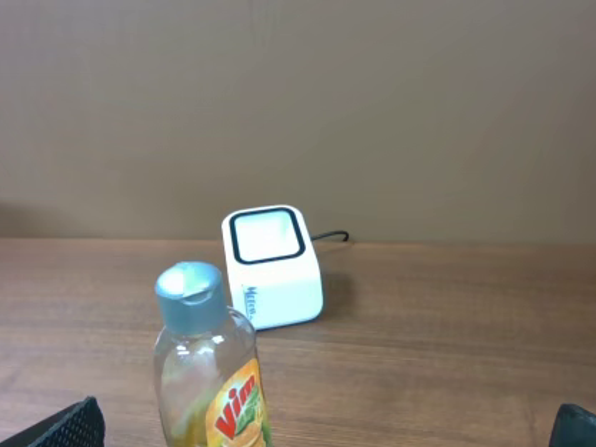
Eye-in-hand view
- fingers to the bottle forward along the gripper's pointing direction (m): 0.115
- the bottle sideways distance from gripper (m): 0.060 left
